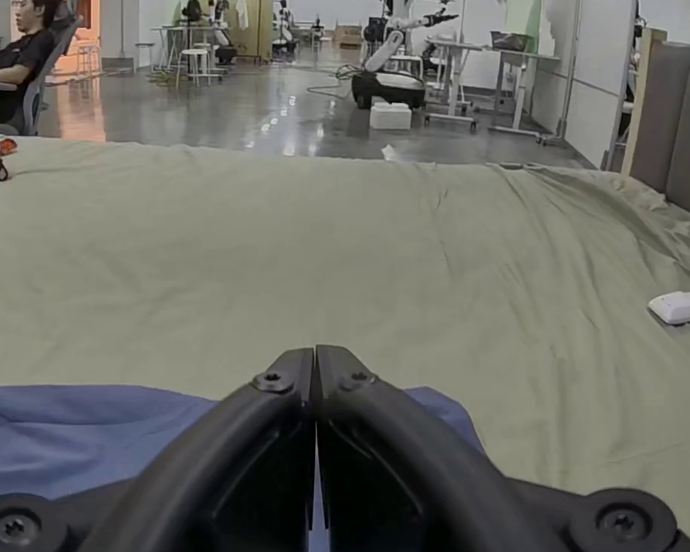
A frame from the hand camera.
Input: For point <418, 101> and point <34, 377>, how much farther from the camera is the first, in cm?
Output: 333 cm
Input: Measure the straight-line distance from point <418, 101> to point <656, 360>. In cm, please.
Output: 368 cm
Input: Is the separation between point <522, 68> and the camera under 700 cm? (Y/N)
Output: Y
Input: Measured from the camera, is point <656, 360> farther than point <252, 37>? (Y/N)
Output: N
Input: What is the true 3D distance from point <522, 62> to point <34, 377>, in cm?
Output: 415 cm
